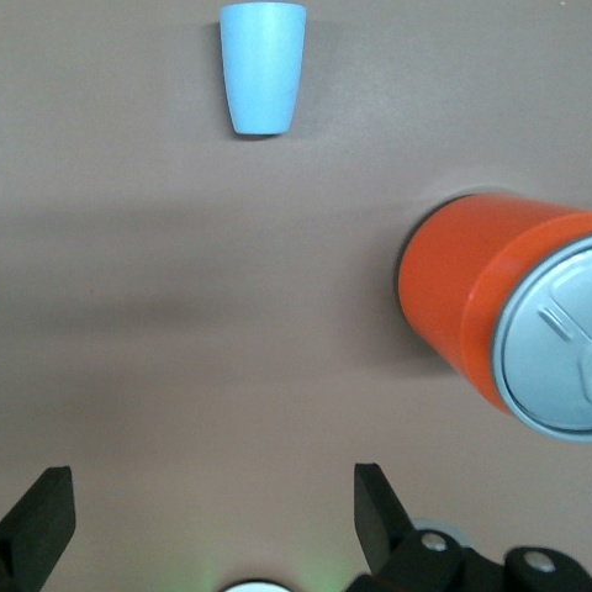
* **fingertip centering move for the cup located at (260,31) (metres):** right 0.026 and up 0.258
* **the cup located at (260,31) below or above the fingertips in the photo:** above
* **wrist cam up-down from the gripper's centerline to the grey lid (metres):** up 0.004
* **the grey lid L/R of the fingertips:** right
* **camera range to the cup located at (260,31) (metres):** 0.406
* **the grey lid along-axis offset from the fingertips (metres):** 0.178
